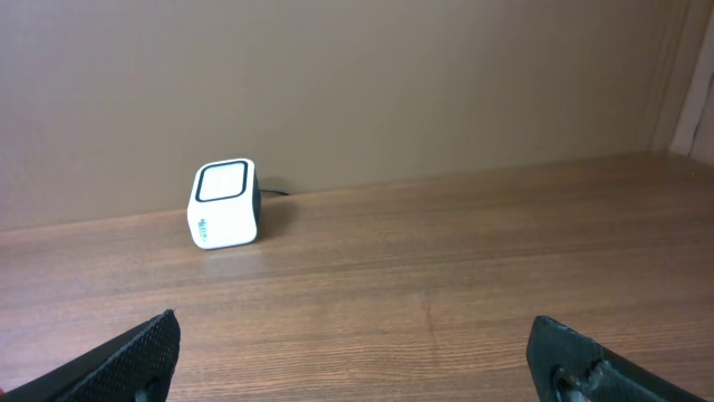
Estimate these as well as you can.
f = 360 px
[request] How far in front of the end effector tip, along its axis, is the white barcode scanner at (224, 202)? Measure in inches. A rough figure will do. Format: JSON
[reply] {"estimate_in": 15}
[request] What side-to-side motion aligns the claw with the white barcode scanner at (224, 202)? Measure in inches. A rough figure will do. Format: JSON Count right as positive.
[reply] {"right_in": -7}
